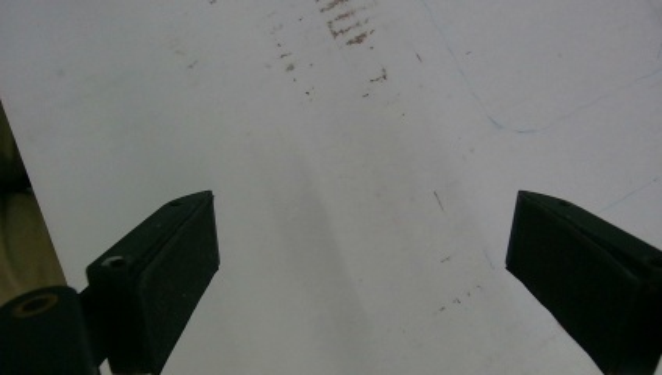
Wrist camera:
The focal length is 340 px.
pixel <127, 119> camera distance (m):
0.227
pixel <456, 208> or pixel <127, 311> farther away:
pixel <456, 208>
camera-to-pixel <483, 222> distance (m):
0.233
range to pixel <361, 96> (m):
0.242
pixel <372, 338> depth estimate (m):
0.215
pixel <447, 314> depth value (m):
0.221
